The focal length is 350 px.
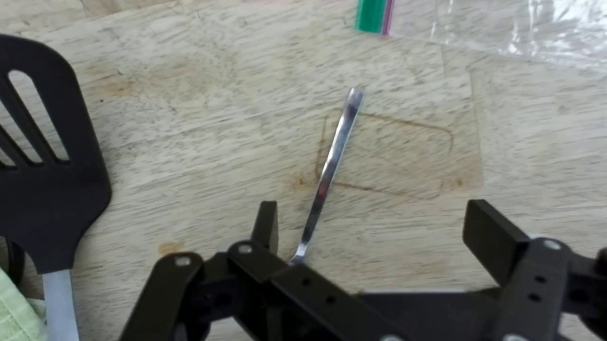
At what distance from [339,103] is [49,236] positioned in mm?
161

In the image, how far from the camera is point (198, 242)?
0.628 ft

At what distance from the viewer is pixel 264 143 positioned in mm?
184

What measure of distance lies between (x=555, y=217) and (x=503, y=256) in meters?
0.099

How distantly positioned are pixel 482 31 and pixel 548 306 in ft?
0.486

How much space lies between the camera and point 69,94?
0.452 feet

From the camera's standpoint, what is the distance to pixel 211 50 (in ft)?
0.574

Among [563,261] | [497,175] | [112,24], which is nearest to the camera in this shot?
[563,261]

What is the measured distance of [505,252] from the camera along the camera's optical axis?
129 mm

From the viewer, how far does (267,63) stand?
17.7 centimetres

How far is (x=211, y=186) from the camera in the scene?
0.612 ft

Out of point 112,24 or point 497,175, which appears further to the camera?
point 497,175

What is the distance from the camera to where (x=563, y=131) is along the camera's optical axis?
0.630ft

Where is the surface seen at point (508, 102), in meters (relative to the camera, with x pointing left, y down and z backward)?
(-0.109, -0.038, -0.188)

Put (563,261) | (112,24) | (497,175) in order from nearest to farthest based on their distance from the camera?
(563,261)
(112,24)
(497,175)

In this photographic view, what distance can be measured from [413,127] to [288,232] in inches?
3.51

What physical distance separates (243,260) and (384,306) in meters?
0.045

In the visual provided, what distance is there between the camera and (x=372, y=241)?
0.646 ft

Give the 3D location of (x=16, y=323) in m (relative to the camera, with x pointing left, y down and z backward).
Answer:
(0.141, 0.073, -0.170)

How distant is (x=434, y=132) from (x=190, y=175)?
0.435 feet

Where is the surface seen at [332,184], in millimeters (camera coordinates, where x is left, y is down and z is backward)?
(-14, 6, -190)

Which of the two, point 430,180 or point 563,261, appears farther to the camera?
point 430,180
